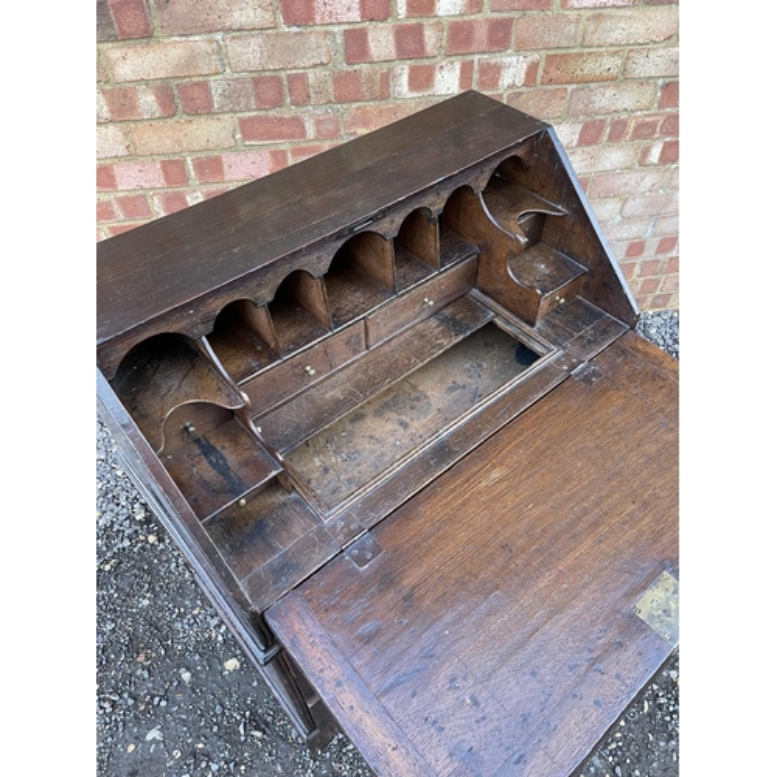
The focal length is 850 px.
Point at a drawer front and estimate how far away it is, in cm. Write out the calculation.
Position in the image: (305, 369)
Edges: (250, 401), (362, 334)
Size in the image = sqrt((362 - 250)**2 + (401 - 334)**2) = 131 px
Physical size ~ 20.1 cm
Distance = focal length * physical size / size in the image = 850 * 20.1 / 131 = 130.4 cm
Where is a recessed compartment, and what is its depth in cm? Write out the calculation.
Position in the image: (168, 383)
Edges: (114, 387), (233, 386)
Size in the image = sqrt((233 - 114)**2 + (387 - 386)**2) = 119 px
Physical size ~ 16.4 cm
Distance = focal length * physical size / size in the image = 850 * 16.4 / 119 = 117.1 cm
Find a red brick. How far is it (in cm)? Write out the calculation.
Position in the image: (162, 59)
Edges: (109, 62), (215, 56)
Size in the image = sqrt((215 - 109)**2 + (62 - 56)**2) = 106 px
Physical size ~ 20.6 cm
Distance = focal length * physical size / size in the image = 850 * 20.6 / 106 = 165.2 cm
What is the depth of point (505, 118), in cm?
140.4
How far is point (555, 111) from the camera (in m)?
1.887
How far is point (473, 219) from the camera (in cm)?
143.5
